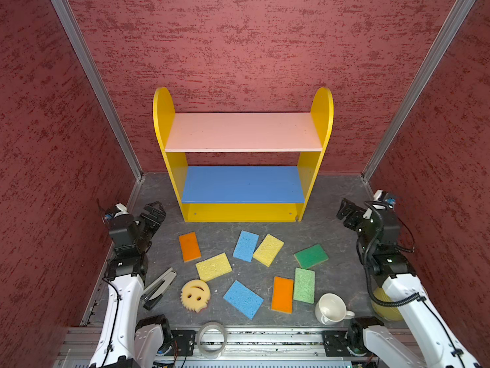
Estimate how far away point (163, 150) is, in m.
0.741
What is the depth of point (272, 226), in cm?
103.8
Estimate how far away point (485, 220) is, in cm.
66.2
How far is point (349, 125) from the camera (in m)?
1.055
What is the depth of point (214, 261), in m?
0.917
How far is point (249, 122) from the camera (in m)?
0.829
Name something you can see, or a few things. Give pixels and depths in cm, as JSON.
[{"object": "yellow smiley face sponge", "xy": [197, 290], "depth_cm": 82.7}, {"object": "white ceramic mug", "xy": [329, 307], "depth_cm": 81.7}, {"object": "orange sponge", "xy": [282, 291], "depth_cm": 85.0}]
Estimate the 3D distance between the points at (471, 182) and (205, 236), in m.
0.911
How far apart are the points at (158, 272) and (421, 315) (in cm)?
80.1
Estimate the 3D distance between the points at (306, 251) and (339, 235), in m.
0.167
